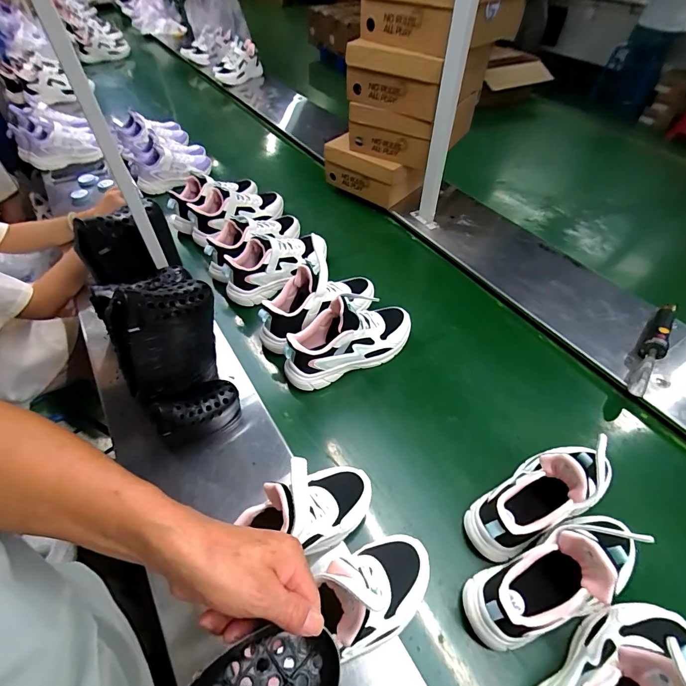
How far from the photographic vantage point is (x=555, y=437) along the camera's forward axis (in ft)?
2.070

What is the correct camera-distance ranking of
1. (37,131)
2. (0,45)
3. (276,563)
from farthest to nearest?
(0,45), (37,131), (276,563)

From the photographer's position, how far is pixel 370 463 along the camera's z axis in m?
0.620

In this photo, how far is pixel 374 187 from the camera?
102.4cm

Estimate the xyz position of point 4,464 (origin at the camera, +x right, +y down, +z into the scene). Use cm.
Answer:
(-24.8, 8.9, 27.5)

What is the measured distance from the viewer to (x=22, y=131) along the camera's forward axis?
1148 millimetres

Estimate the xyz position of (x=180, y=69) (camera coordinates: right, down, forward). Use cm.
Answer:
(-98.0, -164.6, 225.8)

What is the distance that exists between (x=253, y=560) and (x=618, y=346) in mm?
758

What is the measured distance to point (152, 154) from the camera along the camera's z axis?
113.2cm

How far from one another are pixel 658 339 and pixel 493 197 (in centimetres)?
190.3

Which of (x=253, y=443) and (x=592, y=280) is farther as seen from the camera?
(x=592, y=280)

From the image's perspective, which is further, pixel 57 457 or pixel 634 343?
pixel 634 343

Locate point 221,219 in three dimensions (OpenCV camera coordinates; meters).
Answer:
(-0.303, -0.309, 0.936)

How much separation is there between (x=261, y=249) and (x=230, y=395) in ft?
1.167

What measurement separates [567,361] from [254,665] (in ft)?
2.325

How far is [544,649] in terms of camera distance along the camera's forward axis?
0.457m

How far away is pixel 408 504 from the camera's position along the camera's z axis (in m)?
0.579

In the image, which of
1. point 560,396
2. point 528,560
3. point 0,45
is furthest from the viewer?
point 0,45

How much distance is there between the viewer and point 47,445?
28.9cm

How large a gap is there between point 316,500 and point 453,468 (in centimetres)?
24.6

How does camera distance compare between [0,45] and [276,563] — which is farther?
[0,45]

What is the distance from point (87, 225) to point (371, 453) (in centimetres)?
58.4

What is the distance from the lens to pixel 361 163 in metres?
1.005
